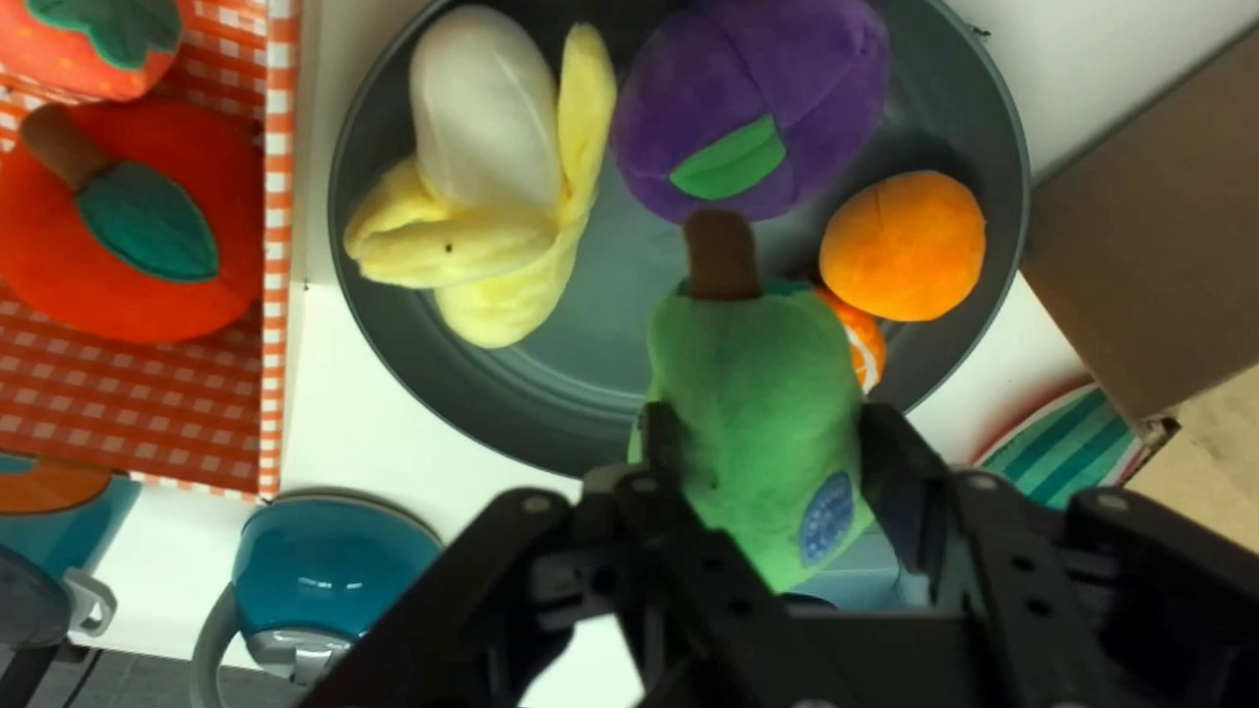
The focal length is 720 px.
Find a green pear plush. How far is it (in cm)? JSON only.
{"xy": [753, 377], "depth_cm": 15.4}
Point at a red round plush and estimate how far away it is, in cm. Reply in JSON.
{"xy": [63, 273], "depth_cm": 20.9}
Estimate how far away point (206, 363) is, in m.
0.27
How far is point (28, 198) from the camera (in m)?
0.21
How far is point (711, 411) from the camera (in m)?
0.15
